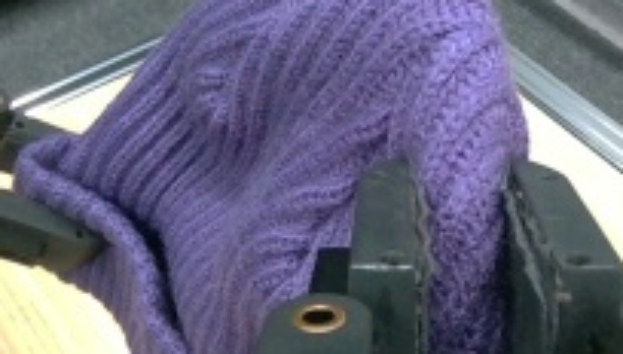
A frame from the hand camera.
the spot at (169, 318) depth: 0.19 m
the spot at (7, 86) depth: 1.42 m
the spot at (258, 65) depth: 0.16 m
the spot at (551, 80) depth: 1.35 m
the spot at (120, 19) depth: 1.54 m
